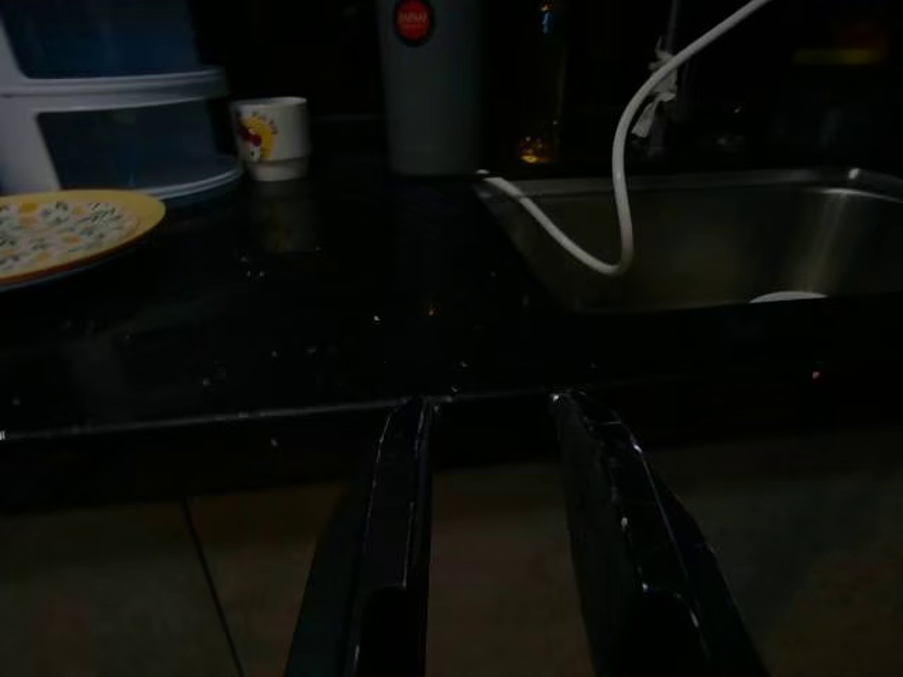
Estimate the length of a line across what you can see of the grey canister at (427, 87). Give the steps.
Real span: about 10.6 cm
Edge pixels: (384, 87), (481, 87)
Span in pixels = 481 - 384 = 97 px
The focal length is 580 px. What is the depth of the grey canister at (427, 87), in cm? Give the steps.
Distance = focal length * real span / span in pixels = 580 * 10.6 / 97 = 63.4 cm
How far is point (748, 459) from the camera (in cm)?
33.9
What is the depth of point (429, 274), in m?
0.401
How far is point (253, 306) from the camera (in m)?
0.355
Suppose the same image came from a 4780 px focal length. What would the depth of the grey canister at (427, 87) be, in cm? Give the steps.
Distance = focal length * real span / span in pixels = 4780 * 10.6 / 97 = 522.4 cm
